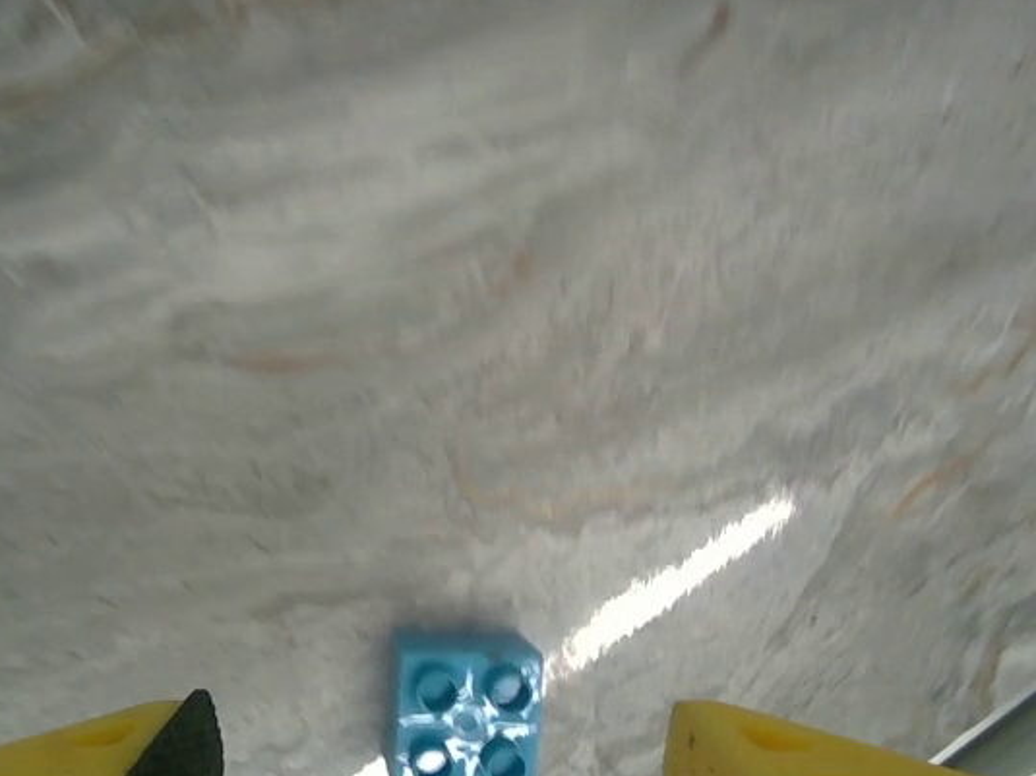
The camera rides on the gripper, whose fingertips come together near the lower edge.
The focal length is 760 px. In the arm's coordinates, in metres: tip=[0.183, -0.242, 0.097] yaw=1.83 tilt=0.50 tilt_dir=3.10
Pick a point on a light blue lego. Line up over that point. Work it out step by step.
Light blue lego: at (469, 689)
Where the gripper would land: (377, 615)
Gap right in the picture ≈ 0.018 m
Gap up in the picture ≈ -0.013 m
Picture right, in the arm's axes = (cos(yaw), sin(yaw)) = (cos(1.83), sin(1.83)) = (-0.256, 0.967)
Picture up, in the arm's axes = (-sin(yaw), cos(yaw)) = (-0.967, -0.256)
Move = gap right × picture right + gap up × picture up = 0.018 × (-0.256, 0.967) + (-0.013) × (-0.967, -0.256) = (0.008, 0.021) m
Target = tip + move = (0.183, -0.242) + (0.008, 0.021) = (0.191, -0.221) m
Length of the move = √(0.008² + 0.021²) = 0.022 m
Lined up to begin with (within 0.02 m)? 0.022 ≥ 0.02, so no
